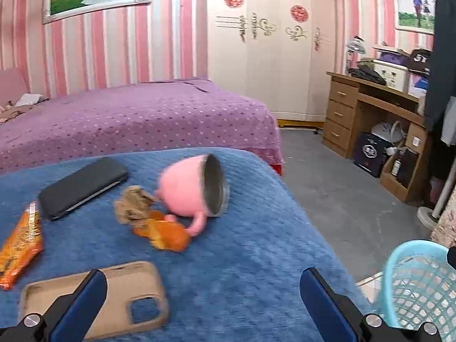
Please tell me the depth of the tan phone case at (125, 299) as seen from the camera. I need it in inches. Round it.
8 inches

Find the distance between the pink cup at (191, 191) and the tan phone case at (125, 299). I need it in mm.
135 millimetres

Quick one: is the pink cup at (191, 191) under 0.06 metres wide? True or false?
false

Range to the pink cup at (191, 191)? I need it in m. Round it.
0.27 metres

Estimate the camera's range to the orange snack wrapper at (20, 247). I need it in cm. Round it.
23 centimetres

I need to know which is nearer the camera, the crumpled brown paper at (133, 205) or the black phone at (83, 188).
the crumpled brown paper

